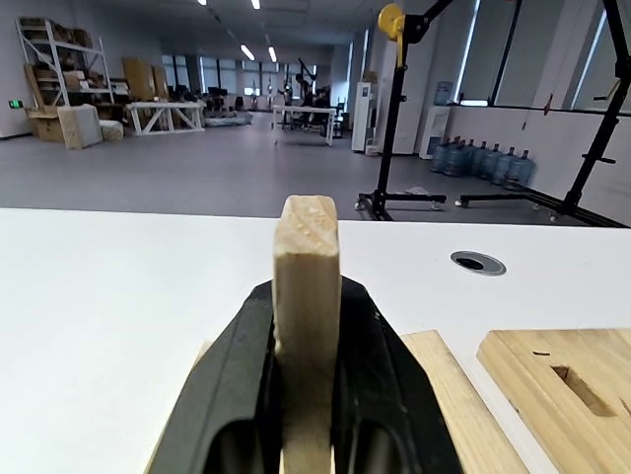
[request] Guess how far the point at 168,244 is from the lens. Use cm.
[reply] 35.2
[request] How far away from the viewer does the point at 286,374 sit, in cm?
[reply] 6.4
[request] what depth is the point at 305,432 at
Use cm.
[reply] 6.8
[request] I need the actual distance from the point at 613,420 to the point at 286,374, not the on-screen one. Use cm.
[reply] 19.4
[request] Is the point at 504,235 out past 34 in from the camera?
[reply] no
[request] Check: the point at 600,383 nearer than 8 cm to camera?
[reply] no
